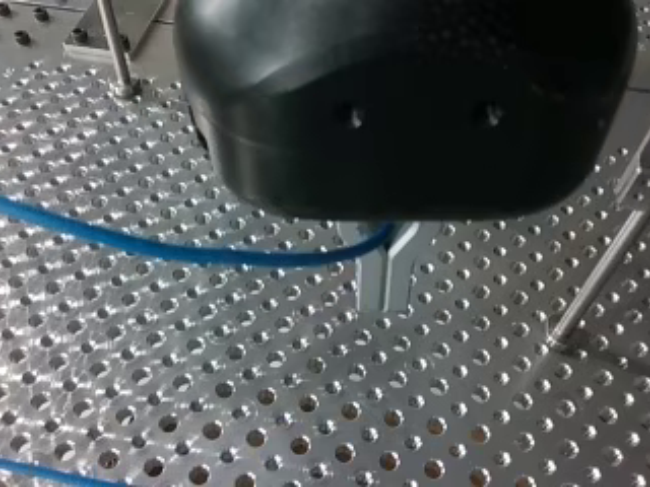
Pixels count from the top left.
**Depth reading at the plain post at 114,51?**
Around 39.6 centimeters.

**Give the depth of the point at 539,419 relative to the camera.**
The camera is 28.7 centimeters from the point at 539,419.

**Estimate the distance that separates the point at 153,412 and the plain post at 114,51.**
Close to 23.4 centimeters.

